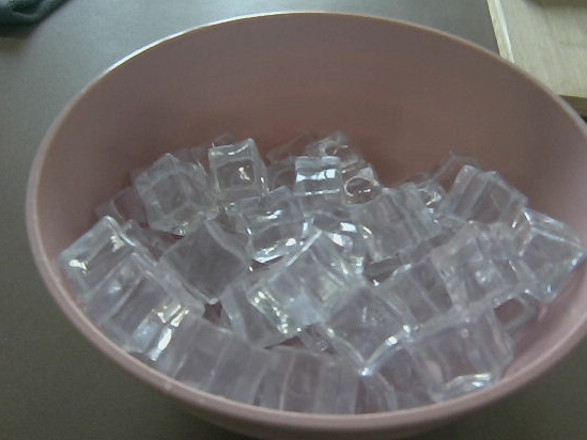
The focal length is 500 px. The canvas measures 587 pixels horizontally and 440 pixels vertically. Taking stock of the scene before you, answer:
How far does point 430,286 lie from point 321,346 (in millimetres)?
44

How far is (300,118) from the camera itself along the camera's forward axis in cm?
26.4

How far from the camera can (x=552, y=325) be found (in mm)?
152

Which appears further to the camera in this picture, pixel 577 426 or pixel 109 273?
pixel 577 426

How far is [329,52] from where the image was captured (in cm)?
24.6

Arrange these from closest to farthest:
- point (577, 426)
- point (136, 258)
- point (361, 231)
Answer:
point (136, 258) < point (361, 231) < point (577, 426)

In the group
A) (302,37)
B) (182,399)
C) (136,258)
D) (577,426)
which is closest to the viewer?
(182,399)

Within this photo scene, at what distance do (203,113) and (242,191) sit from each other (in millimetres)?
65

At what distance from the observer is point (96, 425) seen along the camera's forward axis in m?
0.211

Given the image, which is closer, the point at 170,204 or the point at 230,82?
the point at 170,204

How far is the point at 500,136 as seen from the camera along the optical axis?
0.219 m

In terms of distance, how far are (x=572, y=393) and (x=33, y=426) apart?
23.5 cm

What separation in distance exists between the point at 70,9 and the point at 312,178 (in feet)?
1.199

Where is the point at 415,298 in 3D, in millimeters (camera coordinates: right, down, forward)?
(42, 27, 168)

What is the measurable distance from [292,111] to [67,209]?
12.7 centimetres

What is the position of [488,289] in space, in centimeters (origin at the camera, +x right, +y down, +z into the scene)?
(6.4, 2.3, 16.2)

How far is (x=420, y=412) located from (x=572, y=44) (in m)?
0.376

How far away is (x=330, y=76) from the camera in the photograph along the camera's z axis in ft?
0.827

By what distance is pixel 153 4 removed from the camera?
18.10 inches

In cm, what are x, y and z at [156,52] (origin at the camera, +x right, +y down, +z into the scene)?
(-6.1, -7.4, 22.2)

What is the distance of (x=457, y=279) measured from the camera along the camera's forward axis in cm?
16.6

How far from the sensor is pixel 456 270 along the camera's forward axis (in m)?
0.168

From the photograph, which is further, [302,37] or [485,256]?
[302,37]
